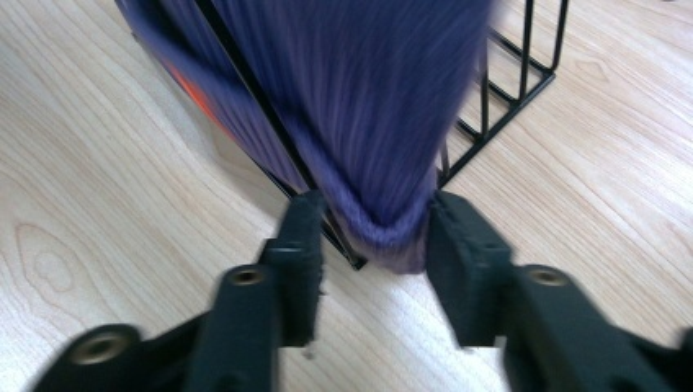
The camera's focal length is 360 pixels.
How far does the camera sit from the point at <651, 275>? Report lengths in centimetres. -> about 16.7 centimetres
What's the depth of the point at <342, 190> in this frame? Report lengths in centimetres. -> about 9.8 centimetres
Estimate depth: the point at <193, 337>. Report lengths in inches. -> about 2.6 inches
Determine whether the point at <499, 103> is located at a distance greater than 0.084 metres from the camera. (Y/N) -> Y
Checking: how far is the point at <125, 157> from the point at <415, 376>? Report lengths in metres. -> about 0.179 metres
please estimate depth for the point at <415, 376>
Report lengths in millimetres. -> about 153 millimetres
